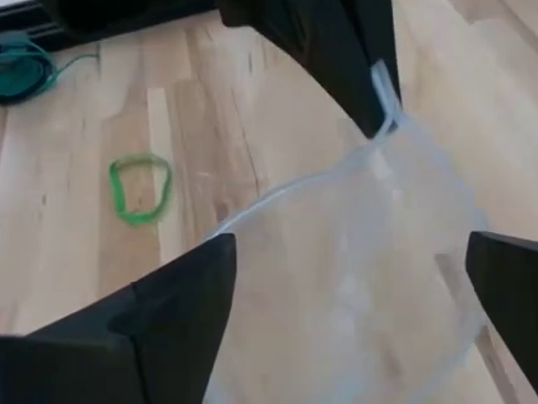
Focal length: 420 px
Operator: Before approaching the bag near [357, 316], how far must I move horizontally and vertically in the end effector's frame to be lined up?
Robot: 16 millimetres right, 114 millimetres down.
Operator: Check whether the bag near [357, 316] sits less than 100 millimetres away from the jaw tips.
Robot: Nope.
